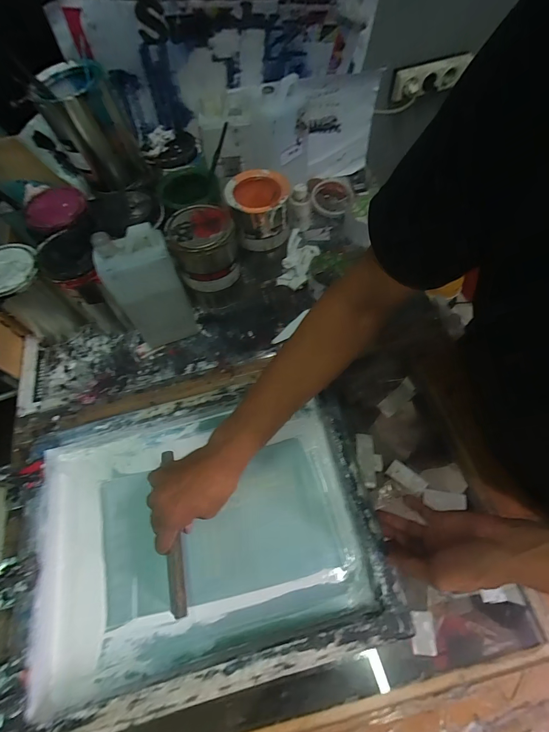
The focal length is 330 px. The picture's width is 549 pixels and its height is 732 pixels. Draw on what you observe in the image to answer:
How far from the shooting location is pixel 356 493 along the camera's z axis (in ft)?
1.43

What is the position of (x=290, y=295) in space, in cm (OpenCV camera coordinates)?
(3.1, -13.4, 63.1)

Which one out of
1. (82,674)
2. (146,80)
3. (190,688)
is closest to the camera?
(190,688)

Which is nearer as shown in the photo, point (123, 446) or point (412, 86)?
point (123, 446)

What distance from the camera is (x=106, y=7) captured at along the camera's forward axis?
0.46 m

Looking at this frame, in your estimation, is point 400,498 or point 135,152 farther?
point 135,152

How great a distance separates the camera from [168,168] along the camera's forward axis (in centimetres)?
59.5

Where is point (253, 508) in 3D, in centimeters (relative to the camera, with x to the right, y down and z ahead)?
(-3.0, 20.1, 46.9)

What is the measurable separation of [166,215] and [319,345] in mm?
380

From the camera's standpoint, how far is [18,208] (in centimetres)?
60.1

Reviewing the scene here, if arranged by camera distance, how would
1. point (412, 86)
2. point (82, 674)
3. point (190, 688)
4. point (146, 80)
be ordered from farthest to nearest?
point (412, 86), point (146, 80), point (82, 674), point (190, 688)

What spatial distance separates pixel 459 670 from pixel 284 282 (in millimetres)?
608

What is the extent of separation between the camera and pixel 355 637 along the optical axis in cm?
36.7

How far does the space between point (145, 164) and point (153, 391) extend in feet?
1.32

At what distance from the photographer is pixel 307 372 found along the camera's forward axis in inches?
14.41

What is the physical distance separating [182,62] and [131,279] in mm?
384

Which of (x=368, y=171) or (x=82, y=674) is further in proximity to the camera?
(x=368, y=171)

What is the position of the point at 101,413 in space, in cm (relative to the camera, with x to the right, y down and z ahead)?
(-28.7, 7.9, 55.0)

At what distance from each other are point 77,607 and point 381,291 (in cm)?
52.9

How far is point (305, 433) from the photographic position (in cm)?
50.6

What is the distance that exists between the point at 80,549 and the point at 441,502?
500mm

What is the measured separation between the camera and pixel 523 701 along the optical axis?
369mm

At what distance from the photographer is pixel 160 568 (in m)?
0.45
